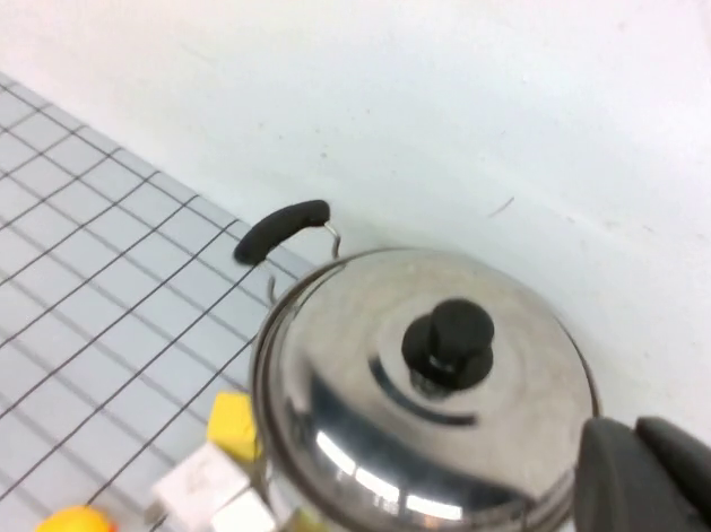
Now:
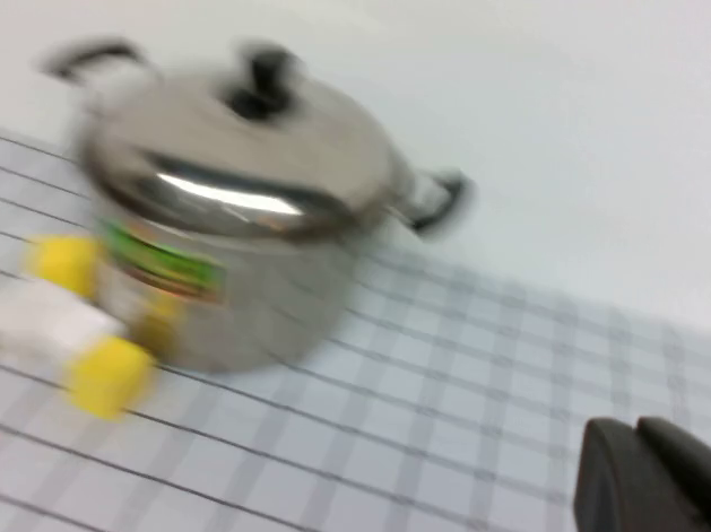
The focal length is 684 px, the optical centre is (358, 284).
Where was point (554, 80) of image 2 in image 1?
out of view
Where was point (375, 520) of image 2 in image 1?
out of view
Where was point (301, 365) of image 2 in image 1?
out of view
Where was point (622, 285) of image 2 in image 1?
out of view
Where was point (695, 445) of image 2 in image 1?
on the gripper
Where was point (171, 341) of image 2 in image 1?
out of view
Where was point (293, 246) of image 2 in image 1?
out of view
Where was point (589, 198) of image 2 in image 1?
out of view
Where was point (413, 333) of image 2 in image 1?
out of view
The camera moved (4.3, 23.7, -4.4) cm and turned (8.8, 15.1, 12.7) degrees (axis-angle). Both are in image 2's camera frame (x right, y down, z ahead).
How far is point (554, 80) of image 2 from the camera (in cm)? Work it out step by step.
In image 1: out of view, so can't triangulate
Estimated depth ~ 52.6 cm
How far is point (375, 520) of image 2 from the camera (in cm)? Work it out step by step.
In image 1: out of view, so can't triangulate
Estimated depth ~ 40.6 cm
